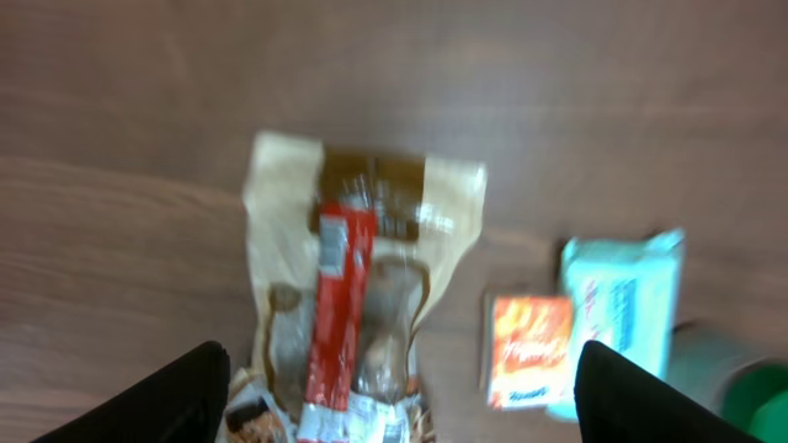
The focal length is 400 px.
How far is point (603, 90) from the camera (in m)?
0.271
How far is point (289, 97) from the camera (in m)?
0.266
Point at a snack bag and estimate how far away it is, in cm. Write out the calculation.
Pixel: (619, 275)
Endpoints: (575, 311), (674, 303)
Size in pixels = √((674 - 575)² + (311 - 303)²) = 99 px
True size ≈ 6.8 cm
Distance from the camera = focal length · true size / size in pixels = 400 · 6.8 / 99 = 27.5 cm
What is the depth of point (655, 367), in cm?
27.1
